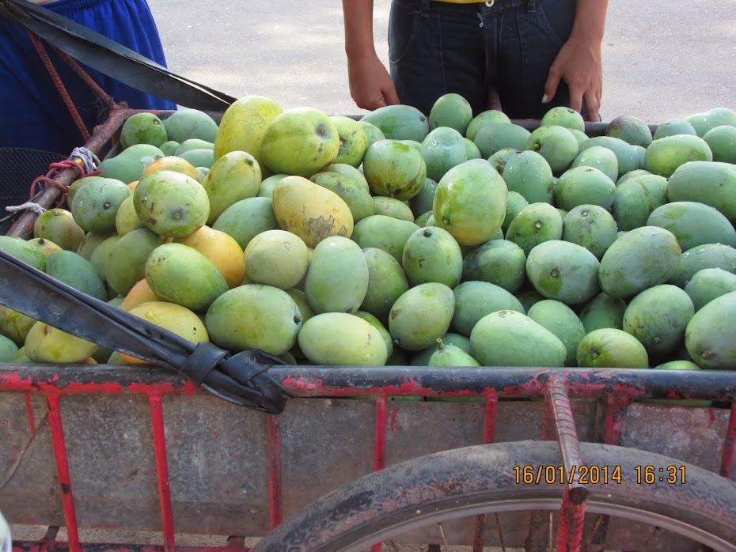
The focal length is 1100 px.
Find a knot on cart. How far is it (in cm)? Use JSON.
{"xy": [237, 376], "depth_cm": 113.5}
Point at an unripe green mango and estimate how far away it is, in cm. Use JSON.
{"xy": [515, 342], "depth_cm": 125.5}
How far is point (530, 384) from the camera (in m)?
1.138
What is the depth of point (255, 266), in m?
1.282
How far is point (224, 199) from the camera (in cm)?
142.0
